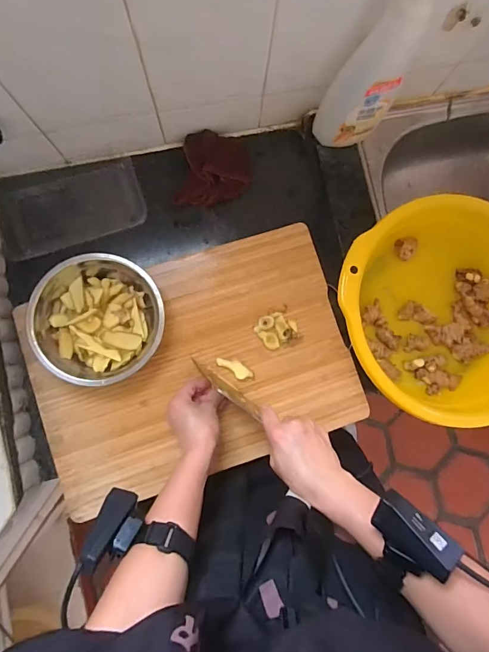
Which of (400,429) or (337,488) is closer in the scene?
(337,488)

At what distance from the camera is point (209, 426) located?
490 millimetres

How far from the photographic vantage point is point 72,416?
0.557 meters

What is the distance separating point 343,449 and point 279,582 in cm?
41.7

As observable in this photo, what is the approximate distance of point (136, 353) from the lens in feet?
1.799

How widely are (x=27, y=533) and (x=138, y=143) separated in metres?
0.768

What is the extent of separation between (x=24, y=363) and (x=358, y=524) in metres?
0.470

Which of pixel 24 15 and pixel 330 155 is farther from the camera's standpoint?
pixel 330 155

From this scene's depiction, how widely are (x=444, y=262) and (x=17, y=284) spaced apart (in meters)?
0.655

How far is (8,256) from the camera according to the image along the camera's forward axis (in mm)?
585

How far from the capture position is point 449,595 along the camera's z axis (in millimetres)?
324

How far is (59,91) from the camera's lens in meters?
0.469

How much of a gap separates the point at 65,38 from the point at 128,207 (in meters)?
0.232

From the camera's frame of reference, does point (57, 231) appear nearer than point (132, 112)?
No

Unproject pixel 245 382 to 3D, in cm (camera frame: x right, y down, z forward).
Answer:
(0.3, 8.0, 57.1)

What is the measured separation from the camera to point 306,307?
1.918 feet

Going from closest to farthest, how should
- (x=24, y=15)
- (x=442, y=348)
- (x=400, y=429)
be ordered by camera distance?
(x=24, y=15)
(x=442, y=348)
(x=400, y=429)

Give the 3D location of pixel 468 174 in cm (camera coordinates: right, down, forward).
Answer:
(47.4, -32.2, 79.5)

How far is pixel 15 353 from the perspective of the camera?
1.823 ft

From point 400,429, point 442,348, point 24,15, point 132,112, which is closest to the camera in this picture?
point 24,15

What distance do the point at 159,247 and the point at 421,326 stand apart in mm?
419

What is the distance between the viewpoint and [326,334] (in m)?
0.584

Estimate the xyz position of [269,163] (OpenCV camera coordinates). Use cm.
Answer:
(4.0, -25.3, 59.8)
